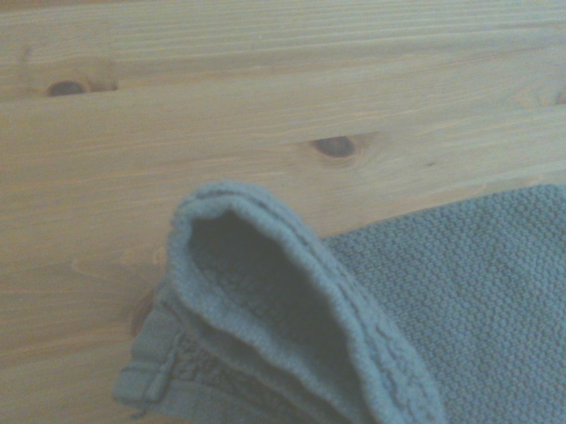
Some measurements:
The point at (487, 332) sits 0.285 m from the camera.
The distance between the camera and the point at (416, 337) comes out to 0.277 m.
Measured from the camera, the point at (100, 316) is 0.270 m away.
Along the camera's viewing axis, the point at (425, 36) is 0.361 m out.
From the viewpoint of this photo, the point at (289, 163) is 0.314 m away.
When the point at (410, 65) and the point at (53, 202) are compared by camera distance, the farther is the point at (410, 65).
The point at (487, 332) and the point at (53, 202) are 0.238 m apart.
The distance separating the point at (425, 36) and the point at (100, 316) is roughly 0.270 m.
